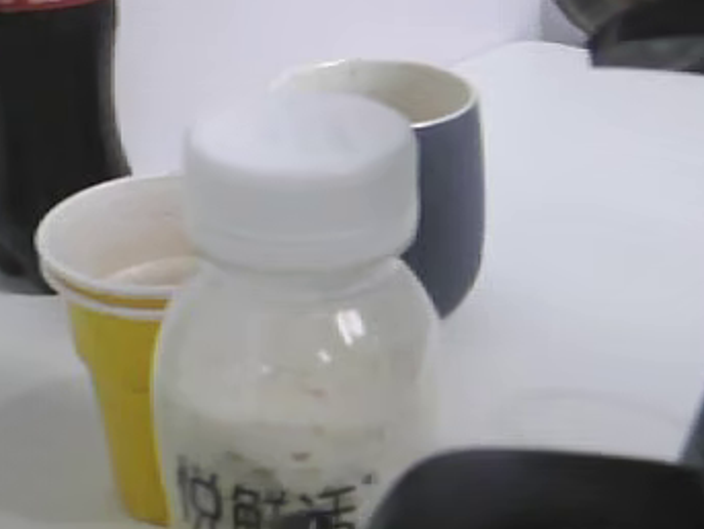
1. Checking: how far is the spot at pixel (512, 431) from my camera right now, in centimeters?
I'd estimate 33.5 centimeters.
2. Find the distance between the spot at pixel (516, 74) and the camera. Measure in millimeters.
The camera is 658 millimeters from the spot at pixel (516, 74).
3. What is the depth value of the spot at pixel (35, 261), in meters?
Close to 0.404 meters.
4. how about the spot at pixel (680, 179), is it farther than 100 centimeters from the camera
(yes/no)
No
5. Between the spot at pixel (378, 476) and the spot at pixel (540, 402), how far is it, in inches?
7.4 inches or so.
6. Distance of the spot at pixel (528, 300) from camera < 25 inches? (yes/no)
Yes
